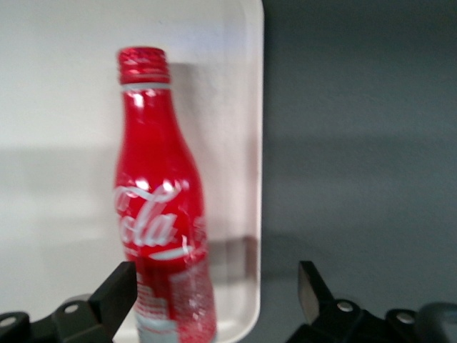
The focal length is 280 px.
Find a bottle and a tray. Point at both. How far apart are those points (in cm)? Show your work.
Bottle: pixel (158, 187), depth ≈ 13.9 cm
Tray: pixel (61, 113), depth ≈ 18.2 cm
Difference in the image plane ≈ 9.0 cm
Depth difference = 18.2 - 13.9 = 4.3 cm
Total distance = √(difference in the image plane² + depth difference²) = √(9.0² + 4.3²) = 10.0 cm
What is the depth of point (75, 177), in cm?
19.1
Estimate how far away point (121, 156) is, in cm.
14.8
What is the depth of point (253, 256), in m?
0.21
